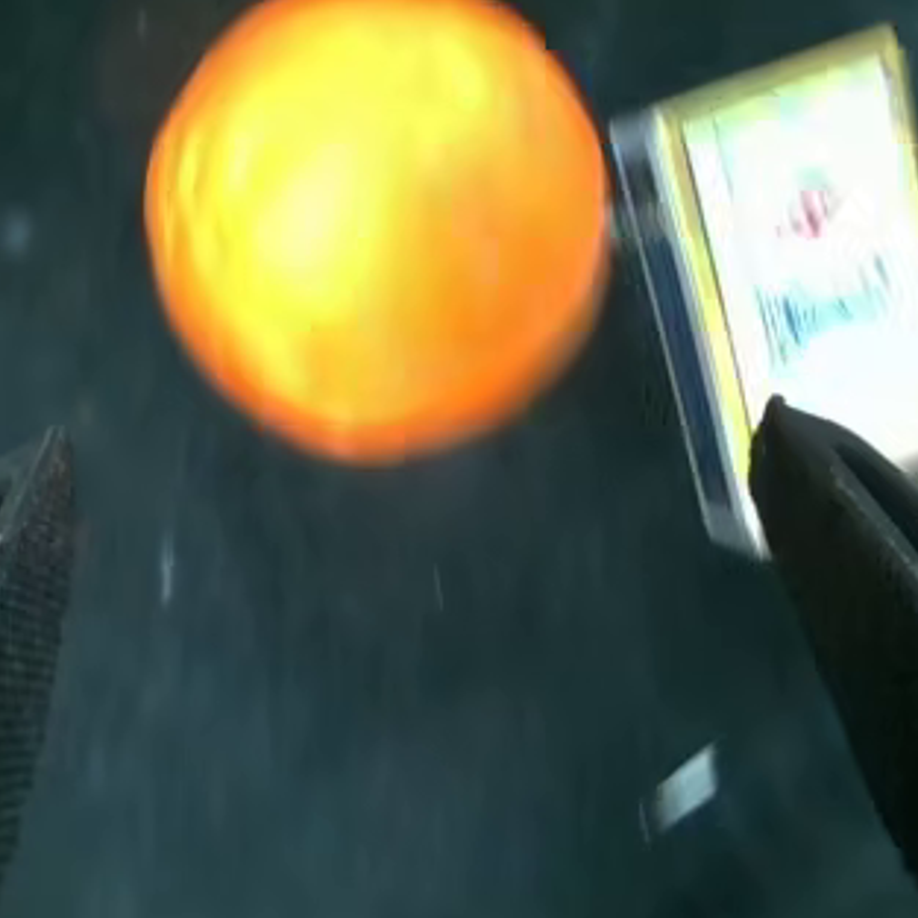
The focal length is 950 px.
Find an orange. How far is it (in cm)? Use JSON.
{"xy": [373, 200], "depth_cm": 12.7}
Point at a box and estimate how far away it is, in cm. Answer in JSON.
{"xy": [772, 180], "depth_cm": 20.1}
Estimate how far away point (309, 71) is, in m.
0.13
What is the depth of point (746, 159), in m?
0.20
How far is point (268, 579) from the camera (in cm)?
20.4
